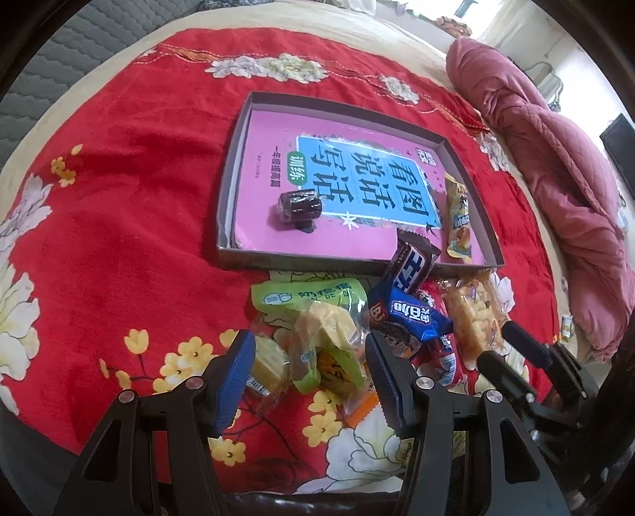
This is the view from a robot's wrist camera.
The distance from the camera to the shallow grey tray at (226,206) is 17.8 cm.
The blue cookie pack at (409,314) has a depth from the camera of 15.5 cm.
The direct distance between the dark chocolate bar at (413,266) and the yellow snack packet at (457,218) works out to 12.8 cm.
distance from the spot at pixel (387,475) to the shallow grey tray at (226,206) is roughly 26.1 cm
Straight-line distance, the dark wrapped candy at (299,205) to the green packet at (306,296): 7.4 cm.
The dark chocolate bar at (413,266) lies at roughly 16.1 cm from the camera.
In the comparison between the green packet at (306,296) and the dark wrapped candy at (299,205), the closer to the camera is the green packet.
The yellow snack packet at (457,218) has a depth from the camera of 23.3 cm.
